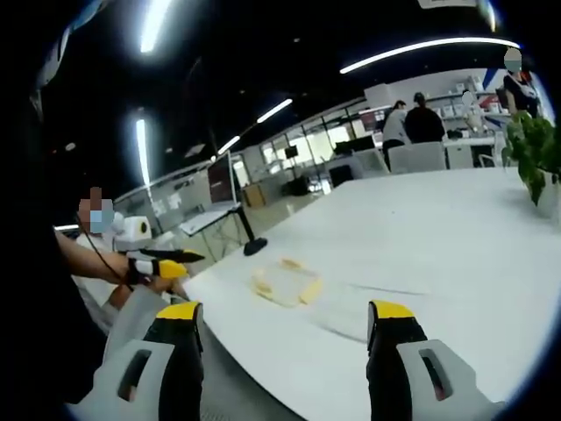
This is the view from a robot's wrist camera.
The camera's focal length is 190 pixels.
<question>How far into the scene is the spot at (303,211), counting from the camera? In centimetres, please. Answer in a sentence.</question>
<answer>In camera coordinates, the spot at (303,211) has a depth of 93.2 centimetres.</answer>
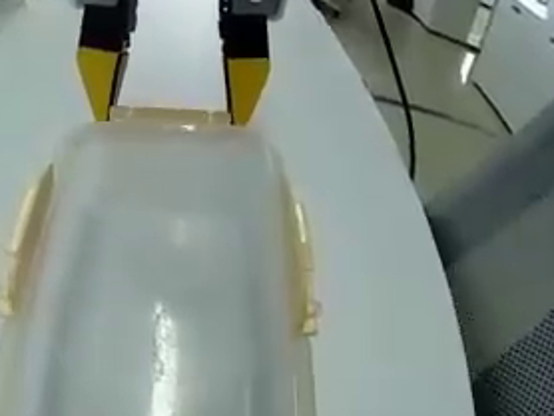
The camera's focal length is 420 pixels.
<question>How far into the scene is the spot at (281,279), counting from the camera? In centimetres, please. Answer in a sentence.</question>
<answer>In camera coordinates, the spot at (281,279) has a depth of 21.6 centimetres.</answer>
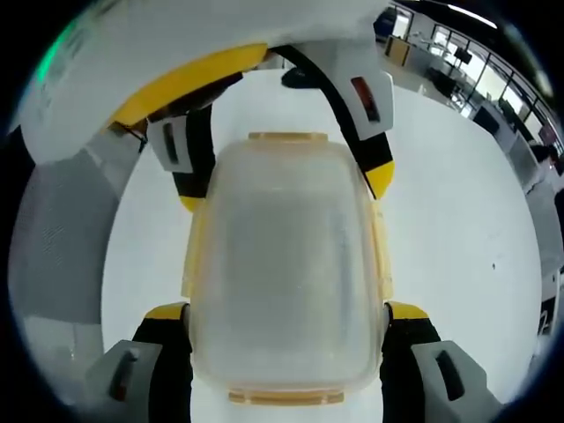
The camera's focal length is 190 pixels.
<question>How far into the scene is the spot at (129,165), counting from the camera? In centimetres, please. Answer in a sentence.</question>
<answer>In camera coordinates, the spot at (129,165) has a depth of 22.8 centimetres.</answer>
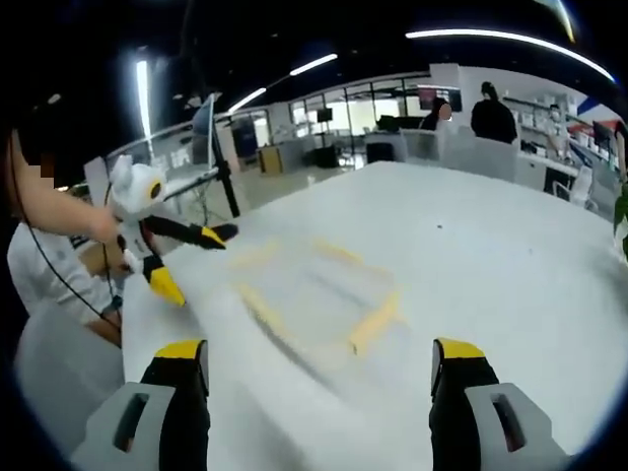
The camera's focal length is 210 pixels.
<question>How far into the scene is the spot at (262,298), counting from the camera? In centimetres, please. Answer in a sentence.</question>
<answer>In camera coordinates, the spot at (262,298) has a depth of 29.5 centimetres.</answer>
